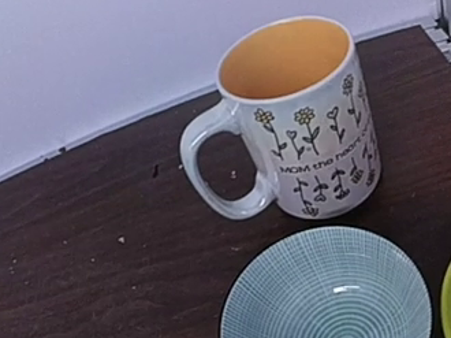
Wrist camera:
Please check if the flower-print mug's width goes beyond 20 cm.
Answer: no
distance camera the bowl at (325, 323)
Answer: 26.2 cm or so.
